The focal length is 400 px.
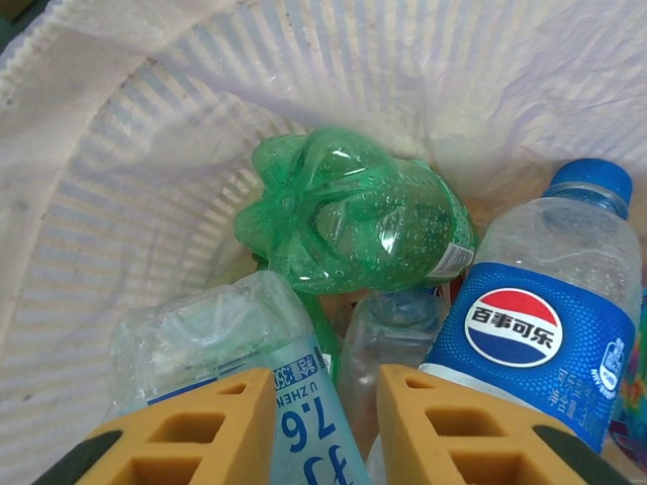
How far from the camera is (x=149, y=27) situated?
3.59 inches

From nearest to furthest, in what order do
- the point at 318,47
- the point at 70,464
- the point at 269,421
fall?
the point at 70,464, the point at 269,421, the point at 318,47

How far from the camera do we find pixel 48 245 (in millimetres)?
102

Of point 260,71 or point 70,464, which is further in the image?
point 260,71

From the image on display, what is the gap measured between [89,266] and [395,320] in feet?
0.41

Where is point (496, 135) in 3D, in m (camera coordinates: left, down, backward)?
(-0.068, -0.040, -0.150)

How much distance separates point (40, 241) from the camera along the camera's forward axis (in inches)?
3.94

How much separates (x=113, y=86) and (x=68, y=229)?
0.04m

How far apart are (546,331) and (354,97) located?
9.5 cm

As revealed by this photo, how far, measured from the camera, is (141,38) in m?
0.09

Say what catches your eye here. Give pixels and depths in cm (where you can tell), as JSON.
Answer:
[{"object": "blue-labelled bottle", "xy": [546, 323], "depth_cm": 11.4}, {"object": "green bottle", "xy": [353, 222], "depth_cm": 12.7}, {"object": "pale label", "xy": [307, 412]}]

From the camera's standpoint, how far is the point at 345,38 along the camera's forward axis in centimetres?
10.8

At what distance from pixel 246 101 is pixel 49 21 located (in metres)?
0.05

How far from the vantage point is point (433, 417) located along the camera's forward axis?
7.1 cm

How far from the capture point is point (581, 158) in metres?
0.16

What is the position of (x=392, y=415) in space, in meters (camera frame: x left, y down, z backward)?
(-0.014, 0.034, -0.075)

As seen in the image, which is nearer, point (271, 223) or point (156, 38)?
point (156, 38)

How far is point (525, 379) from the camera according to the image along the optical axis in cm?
10.8
